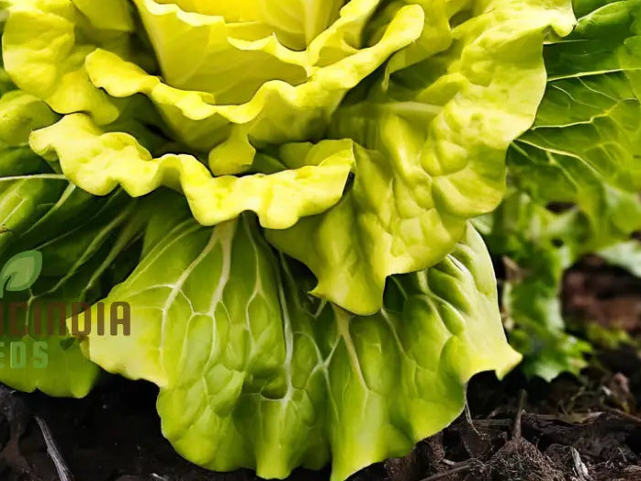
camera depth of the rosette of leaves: 48.7cm
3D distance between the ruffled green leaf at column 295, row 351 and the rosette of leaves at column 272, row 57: 10.5cm
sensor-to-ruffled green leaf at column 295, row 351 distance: 48.6cm
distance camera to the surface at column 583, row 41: 48.7cm
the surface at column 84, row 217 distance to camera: 51.8cm
